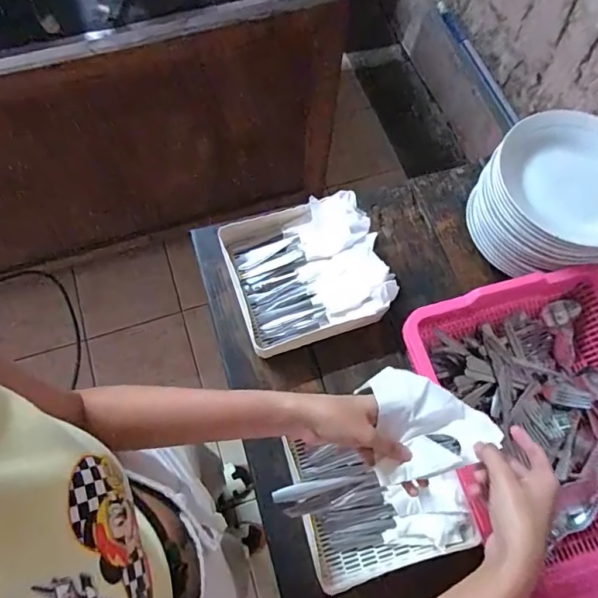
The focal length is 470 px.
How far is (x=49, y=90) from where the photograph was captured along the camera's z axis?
2.887 feet

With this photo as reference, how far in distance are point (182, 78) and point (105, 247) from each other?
0.61 meters

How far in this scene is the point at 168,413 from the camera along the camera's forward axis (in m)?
0.42

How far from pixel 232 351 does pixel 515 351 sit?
42.6cm

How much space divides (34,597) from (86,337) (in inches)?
51.70

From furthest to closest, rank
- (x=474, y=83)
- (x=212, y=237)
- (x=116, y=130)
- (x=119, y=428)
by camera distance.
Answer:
(x=474, y=83)
(x=116, y=130)
(x=212, y=237)
(x=119, y=428)

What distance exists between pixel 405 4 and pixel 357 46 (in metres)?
0.26

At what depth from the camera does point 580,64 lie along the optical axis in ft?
4.19

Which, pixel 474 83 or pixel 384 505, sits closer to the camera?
pixel 384 505

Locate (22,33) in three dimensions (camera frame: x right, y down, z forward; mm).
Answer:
(-479, -461, 812)

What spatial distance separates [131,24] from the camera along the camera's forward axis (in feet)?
2.70

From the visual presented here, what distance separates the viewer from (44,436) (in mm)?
241

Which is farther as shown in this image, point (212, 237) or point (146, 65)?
point (146, 65)

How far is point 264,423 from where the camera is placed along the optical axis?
1.418 feet

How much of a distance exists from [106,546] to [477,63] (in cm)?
185.0

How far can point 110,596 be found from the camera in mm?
231

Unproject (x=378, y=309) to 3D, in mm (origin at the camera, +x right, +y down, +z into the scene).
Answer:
(116, 15, 685)

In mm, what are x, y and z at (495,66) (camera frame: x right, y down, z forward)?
(659, -781, 1572)

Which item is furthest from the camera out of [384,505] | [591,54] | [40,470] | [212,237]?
[591,54]

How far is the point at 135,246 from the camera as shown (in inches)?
55.37

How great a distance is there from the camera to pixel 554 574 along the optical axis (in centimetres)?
58.7

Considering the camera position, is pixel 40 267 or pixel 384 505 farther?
pixel 40 267

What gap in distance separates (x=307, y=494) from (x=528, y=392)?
391 mm
